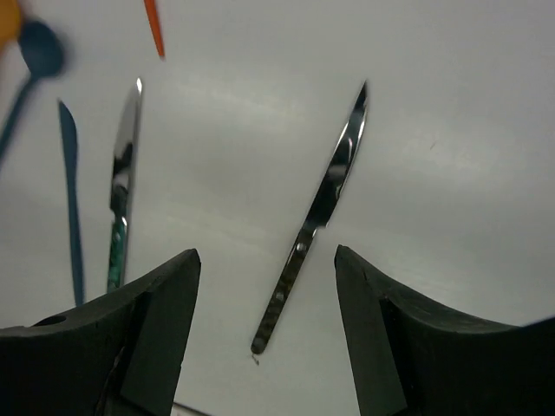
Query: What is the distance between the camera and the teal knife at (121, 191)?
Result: approximately 29.3 centimetres
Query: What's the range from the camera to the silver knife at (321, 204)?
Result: approximately 27.1 centimetres
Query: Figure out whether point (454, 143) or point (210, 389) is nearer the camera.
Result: point (454, 143)
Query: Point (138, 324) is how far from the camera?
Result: approximately 8.5 centimetres
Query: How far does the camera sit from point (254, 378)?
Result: approximately 30.5 centimetres
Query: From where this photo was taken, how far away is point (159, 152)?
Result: approximately 28.2 centimetres
